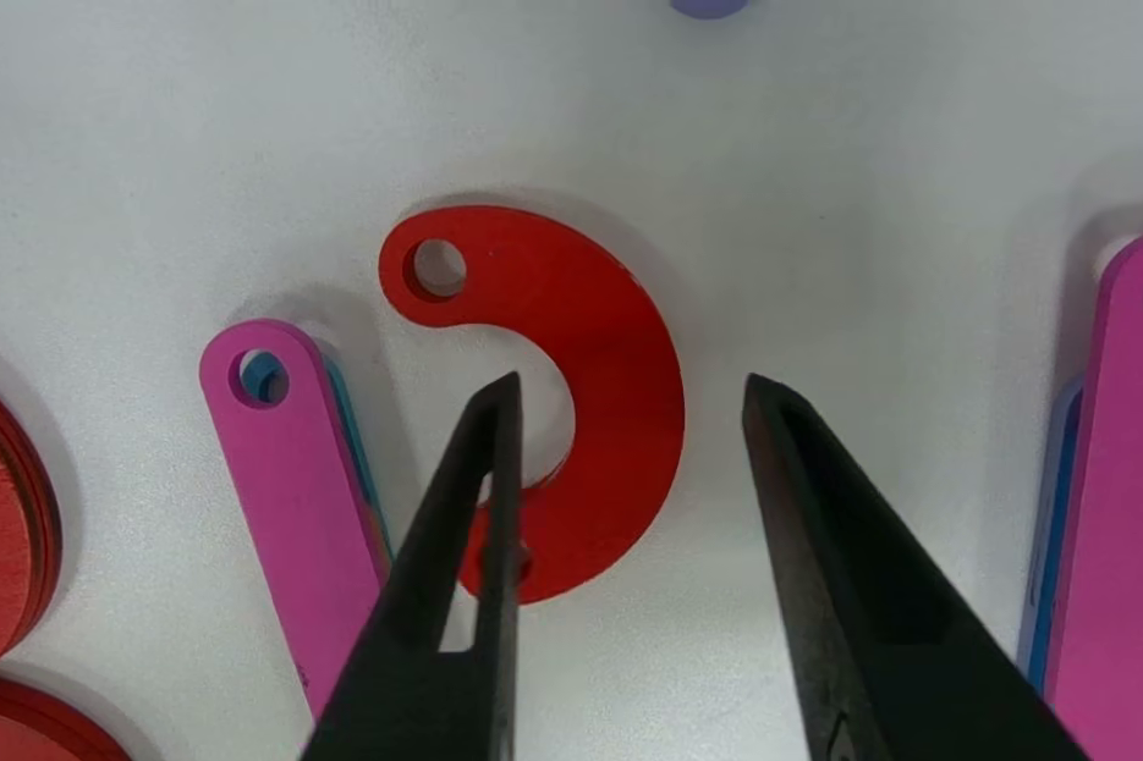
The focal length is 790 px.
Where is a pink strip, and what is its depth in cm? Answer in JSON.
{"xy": [284, 441], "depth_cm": 12.9}
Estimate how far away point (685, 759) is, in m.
0.16
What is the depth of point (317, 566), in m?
0.14
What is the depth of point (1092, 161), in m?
0.12
